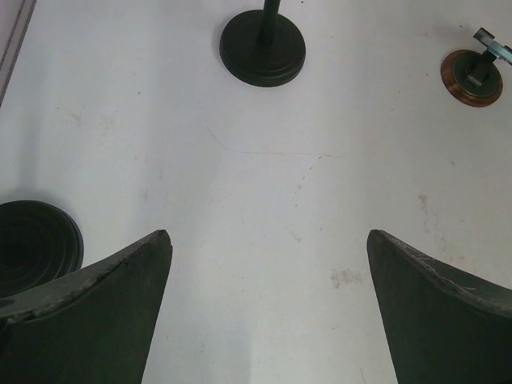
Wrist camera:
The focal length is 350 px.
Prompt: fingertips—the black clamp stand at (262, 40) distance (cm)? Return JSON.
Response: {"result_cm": 35.8}

